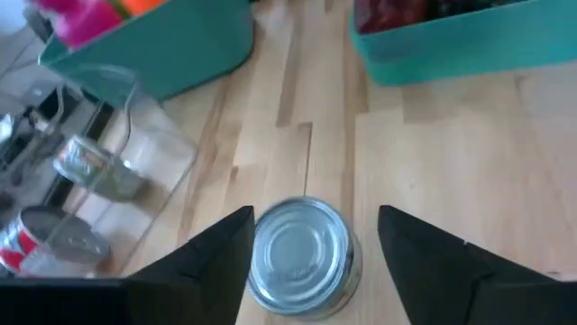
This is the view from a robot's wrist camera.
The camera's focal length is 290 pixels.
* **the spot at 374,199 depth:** 23 cm
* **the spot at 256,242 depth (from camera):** 22 cm
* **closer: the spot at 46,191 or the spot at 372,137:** The spot at 372,137
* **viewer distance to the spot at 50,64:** 35 cm
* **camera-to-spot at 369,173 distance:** 25 cm
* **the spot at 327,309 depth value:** 19 cm
